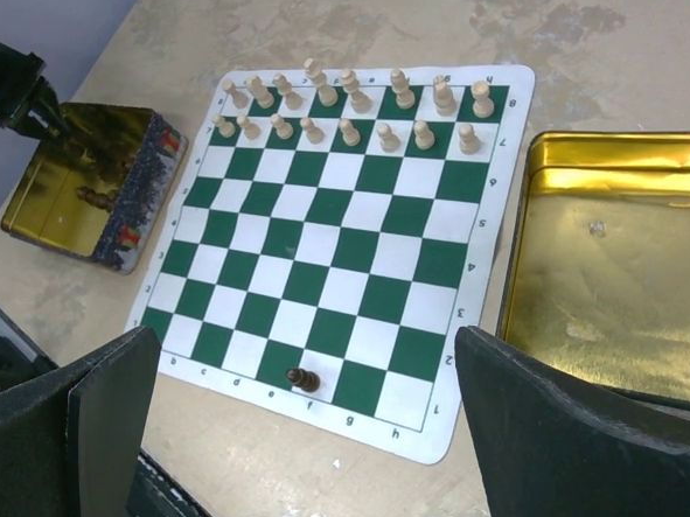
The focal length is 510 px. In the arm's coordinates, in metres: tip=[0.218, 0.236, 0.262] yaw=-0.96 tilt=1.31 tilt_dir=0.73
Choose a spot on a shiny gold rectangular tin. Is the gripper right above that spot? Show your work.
Shiny gold rectangular tin: at (649, 297)
Going straight down, the gripper lands at: (455, 426)
Error right in the picture ≈ 0.136 m
Error up in the picture ≈ 0.077 m
Picture right, in the arm's axes = (cos(yaw), sin(yaw)) = (cos(-0.96), sin(-0.96)) = (0.574, -0.819)
Picture up, in the arm's axes = (-sin(yaw), cos(yaw)) = (0.819, 0.574)
Move = error right * picture right + error up * picture up = 0.136 * (0.574, -0.819) + 0.077 * (0.819, 0.574) = (0.141, -0.067) m
New position = tip + move = (0.218, 0.236) + (0.141, -0.067) = (0.359, 0.169) m
Length of the move = sqrt(0.141^2 + (-0.067)^2) = 0.156 m
Lined up (within 0.02 m)? 0.156 >= 0.02, so no
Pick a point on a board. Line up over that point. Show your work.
Board: at (323, 256)
Going straight down, the gripper lands at: (455, 426)
Error right in the picture ≈ -0.096 m
Error up in the picture ≈ 0.150 m
Picture right, in the arm's axes = (cos(yaw), sin(yaw)) = (cos(-0.96), sin(-0.96)) = (0.574, -0.819)
Picture up, in the arm's axes = (-sin(yaw), cos(yaw)) = (0.819, 0.574)
Move = error right * picture right + error up * picture up = -0.096 * (0.574, -0.819) + 0.150 * (0.819, 0.574) = (0.068, 0.165) m
New position = tip + move = (0.218, 0.236) + (0.068, 0.165) = (0.286, 0.401) m
Length of the move = sqrt(0.068^2 + 0.165^2) = 0.178 m
Lined up to begin with (within 0.02 m)? 0.178 >= 0.02, so no
